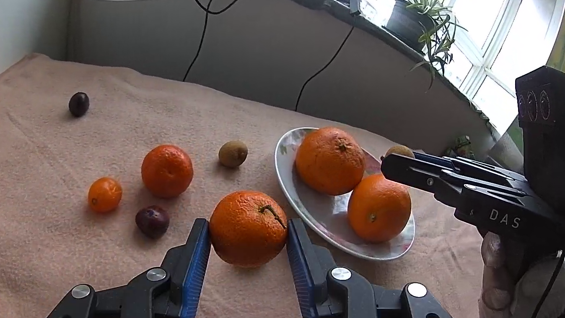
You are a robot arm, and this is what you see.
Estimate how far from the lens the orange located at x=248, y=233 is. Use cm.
It's about 10.2 centimeters away.

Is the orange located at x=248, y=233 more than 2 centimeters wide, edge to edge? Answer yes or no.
Yes

